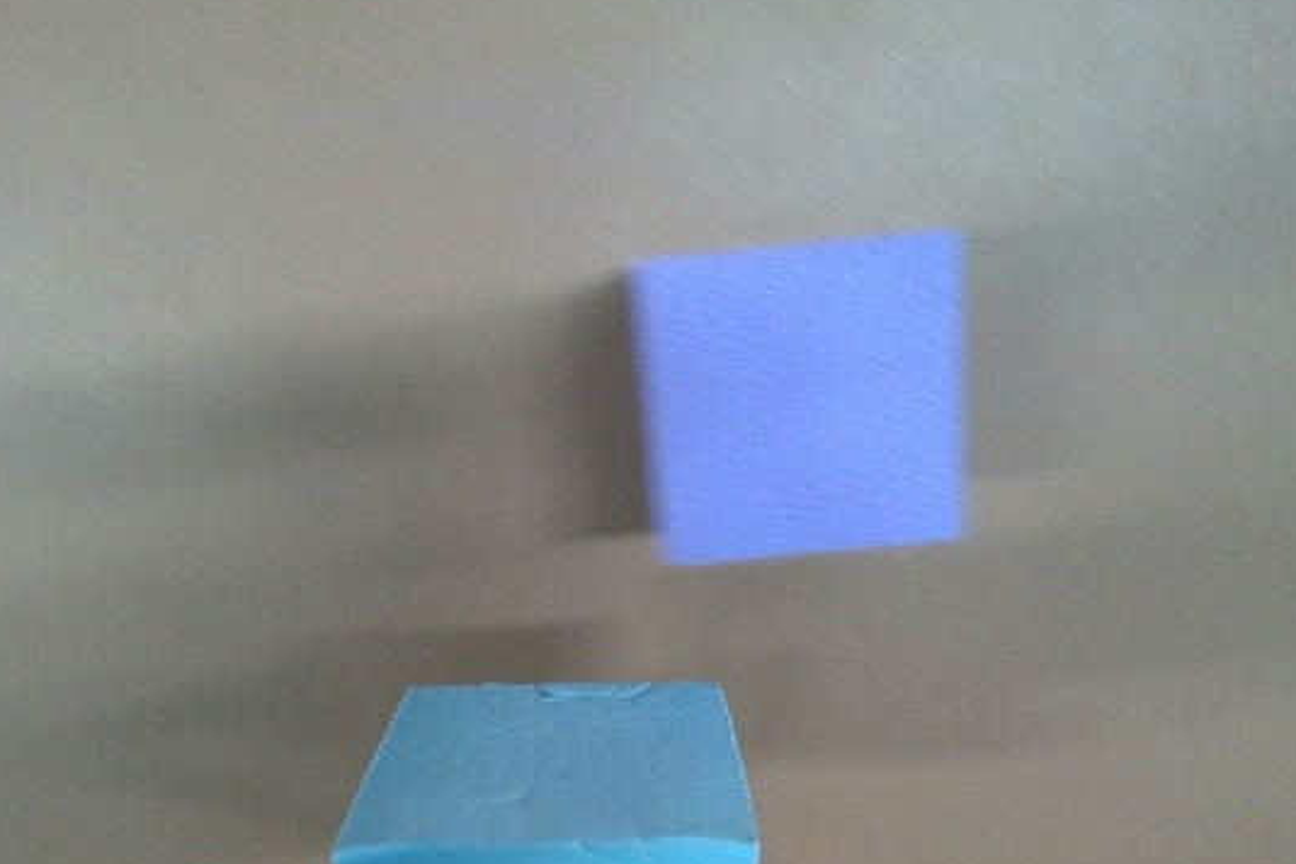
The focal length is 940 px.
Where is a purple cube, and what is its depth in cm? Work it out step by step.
Location: (809, 396)
Edges: (641, 415), (965, 383)
Span in pixels = √((965 - 641)² + (415 - 383)²) = 326 px
Physical span ≈ 5.9 cm
Distance = focal length × physical span / span in pixels = 940 × 5.9 / 326 = 17.0 cm
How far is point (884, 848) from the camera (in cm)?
27.4
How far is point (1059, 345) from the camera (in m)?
0.23
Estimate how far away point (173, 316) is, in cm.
22.8
